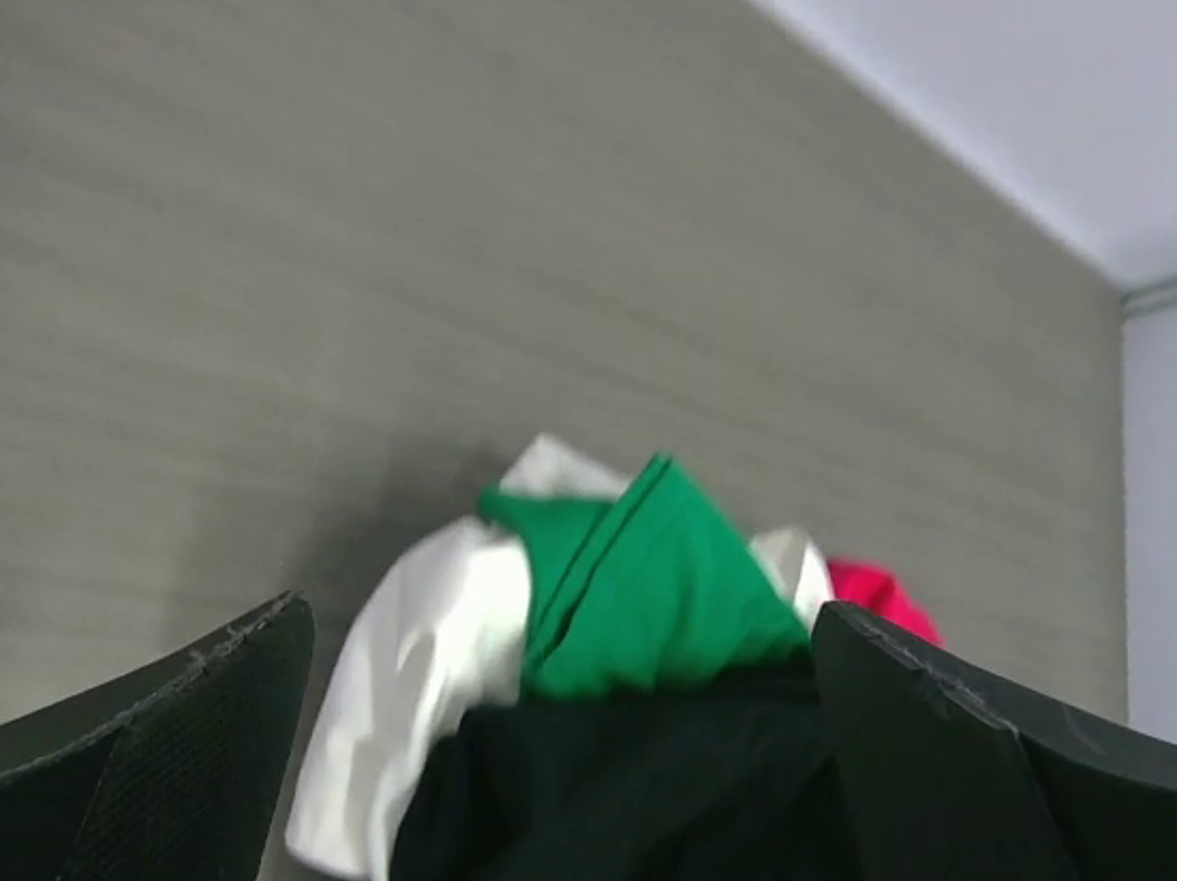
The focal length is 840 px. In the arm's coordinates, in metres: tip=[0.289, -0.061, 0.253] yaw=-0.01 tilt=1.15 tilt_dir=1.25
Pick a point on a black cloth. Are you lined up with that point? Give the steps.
Black cloth: pixel (632, 849)
Going straight down, the gripper lands at: (244, 630)
Offset right in the picture ≈ 0.092 m
Offset up in the picture ≈ -0.071 m
Picture right, in the arm's axes = (cos(yaw), sin(yaw)) = (cos(-0.01), sin(-0.01)) = (1.000, -0.010)
Picture up, in the arm's axes = (-sin(yaw), cos(yaw)) = (0.010, 1.000)
Move = offset right × picture right + offset up × picture up = 0.092 × (1.000, -0.010) + (-0.071) × (0.010, 1.000) = (0.091, -0.072) m
Goal = tip + move = (0.289, -0.061) + (0.091, -0.072) = (0.380, -0.133) m
Distance to move = √(0.091² + (-0.072)²) = 0.116 m
Lined up (within 0.02 m)? 0.116 ≥ 0.02, so no
